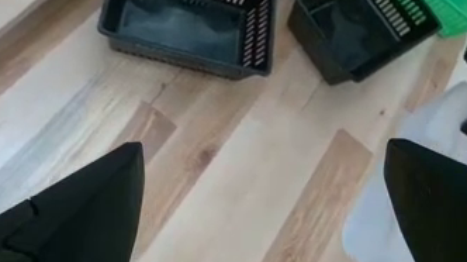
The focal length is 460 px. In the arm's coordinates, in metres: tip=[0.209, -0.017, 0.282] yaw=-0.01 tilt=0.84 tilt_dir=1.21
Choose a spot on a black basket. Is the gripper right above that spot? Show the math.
Black basket: pixel (187, 9)
Where the gripper would land: (104, 249)
Gap right in the image ≈ 0.061 m
Gap up in the image ≈ 0.238 m
Image right, in the arm's axes = (cos(yaw), sin(yaw)) = (cos(-0.01), sin(-0.01)) = (1.000, -0.010)
Image up, in the arm's axes = (-sin(yaw), cos(yaw)) = (0.010, 1.000)
Move = gap right × image right + gap up × image up = 0.061 × (1.000, -0.010) + 0.238 × (0.010, 1.000) = (0.063, 0.237) m
New position = tip + move = (0.209, -0.017) + (0.063, 0.237) = (0.272, 0.220) m
Length of the move = √(0.063² + 0.237²) = 0.245 m
Lined up (within 0.02 m)? 0.245 ≥ 0.02, so no
